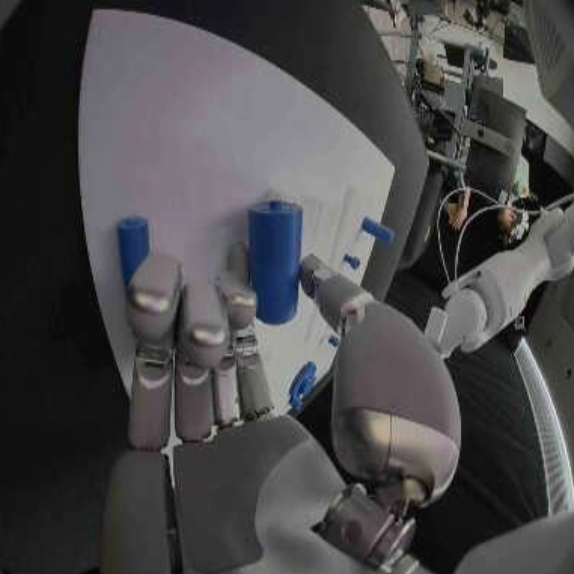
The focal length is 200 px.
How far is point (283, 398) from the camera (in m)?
0.33
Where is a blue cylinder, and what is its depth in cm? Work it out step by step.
Location: (273, 226)
Opposite edges: (250, 262), (299, 262)
Apparent span = 299 - 250 = 49 px
Physical span: about 3.0 cm
Distance = focal length * physical span / apparent span = 200 * 3.0 / 49 = 12.2 cm
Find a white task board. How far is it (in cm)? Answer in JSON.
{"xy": [183, 128], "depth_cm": 8.2}
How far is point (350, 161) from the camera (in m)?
0.19
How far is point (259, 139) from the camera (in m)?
0.11
